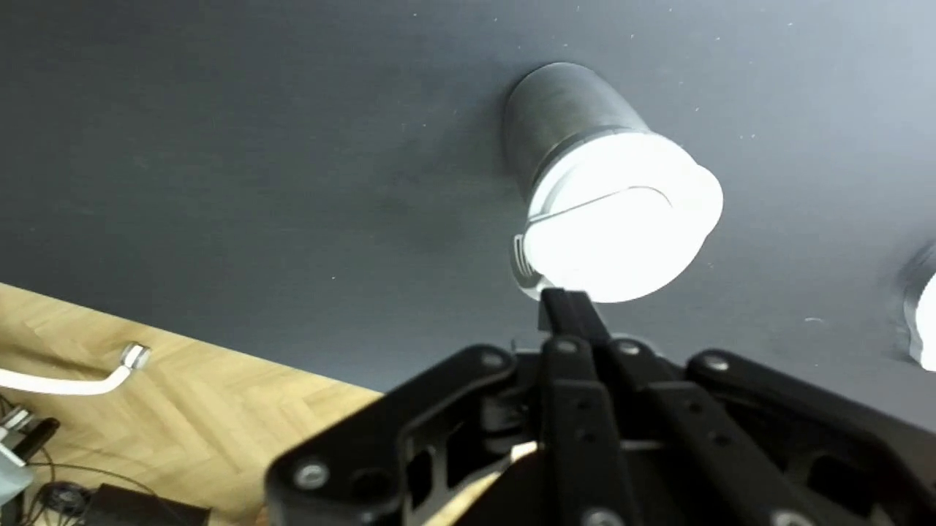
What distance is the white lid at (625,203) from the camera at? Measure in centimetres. 24.7 cm
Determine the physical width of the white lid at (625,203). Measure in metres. 0.088 m
